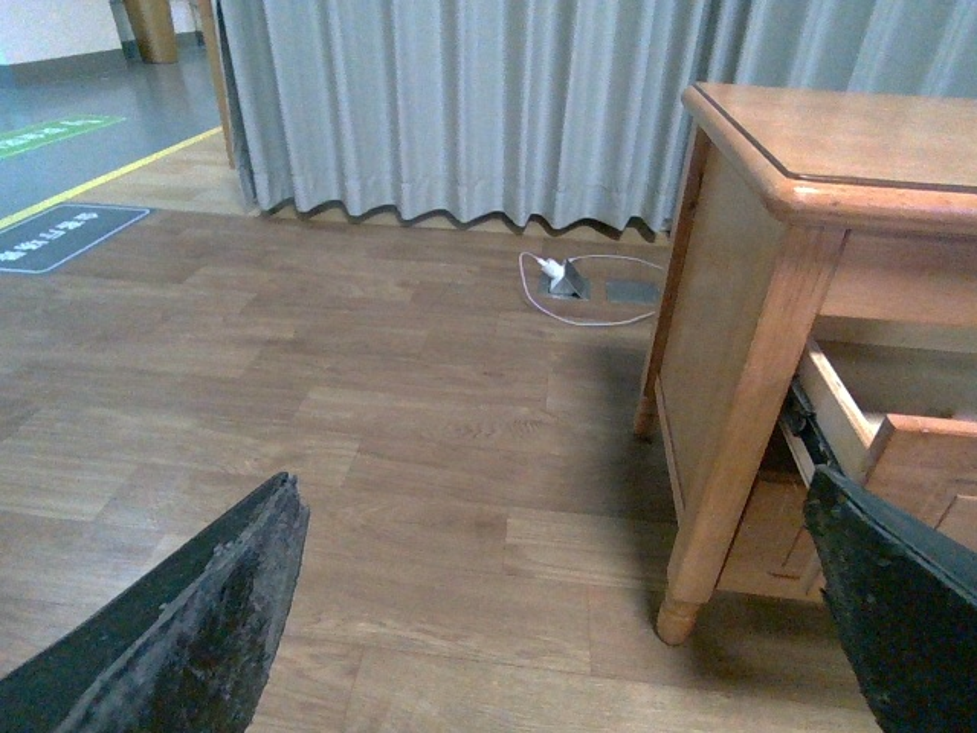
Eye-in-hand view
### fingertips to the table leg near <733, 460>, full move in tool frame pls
19.5 cm to the right, then 24.3 cm down, then 32.3 cm forward

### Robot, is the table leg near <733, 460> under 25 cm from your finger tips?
No

